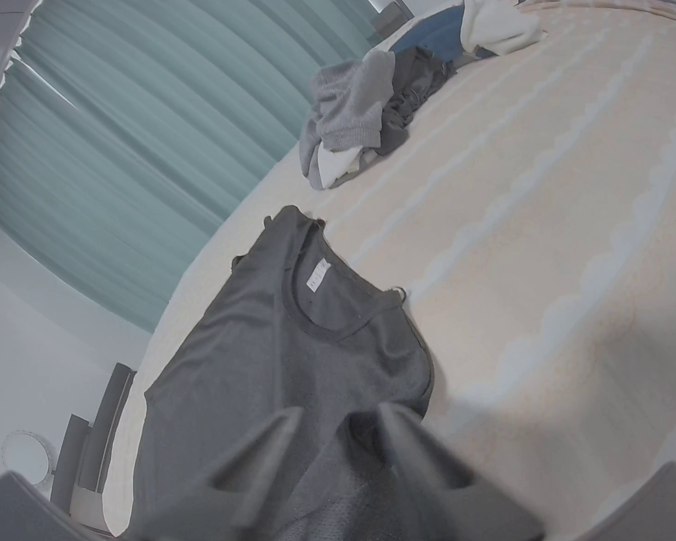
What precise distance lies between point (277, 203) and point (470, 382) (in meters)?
0.563

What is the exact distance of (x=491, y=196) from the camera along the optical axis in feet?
0.486

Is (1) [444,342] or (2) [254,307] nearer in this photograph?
(1) [444,342]

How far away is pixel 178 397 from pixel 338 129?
468 millimetres

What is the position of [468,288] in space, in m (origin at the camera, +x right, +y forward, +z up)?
(0.074, 0.126, -0.010)

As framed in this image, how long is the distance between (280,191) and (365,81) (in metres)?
0.415

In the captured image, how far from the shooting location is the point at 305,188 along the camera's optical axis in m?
0.467

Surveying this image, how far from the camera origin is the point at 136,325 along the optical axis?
1982 mm

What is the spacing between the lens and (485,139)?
186 millimetres

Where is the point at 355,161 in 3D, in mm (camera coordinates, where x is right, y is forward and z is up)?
(24, 312, 148)

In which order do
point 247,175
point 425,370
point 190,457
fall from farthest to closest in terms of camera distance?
point 247,175 > point 190,457 > point 425,370

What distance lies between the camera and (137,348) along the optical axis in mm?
1888

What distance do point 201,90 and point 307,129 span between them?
1.157m

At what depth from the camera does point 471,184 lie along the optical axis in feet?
0.551

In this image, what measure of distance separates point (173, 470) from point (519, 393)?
386 mm

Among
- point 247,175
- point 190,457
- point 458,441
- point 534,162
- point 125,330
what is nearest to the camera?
point 458,441

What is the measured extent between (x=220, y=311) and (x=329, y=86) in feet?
1.280

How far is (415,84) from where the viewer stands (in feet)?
1.084

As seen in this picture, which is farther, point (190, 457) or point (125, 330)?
point (125, 330)

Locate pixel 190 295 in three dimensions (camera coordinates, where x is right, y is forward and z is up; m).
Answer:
(-0.507, 0.737, -0.081)

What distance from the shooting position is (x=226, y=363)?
263 mm

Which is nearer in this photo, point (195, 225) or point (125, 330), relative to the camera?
point (195, 225)

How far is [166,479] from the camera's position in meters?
0.208
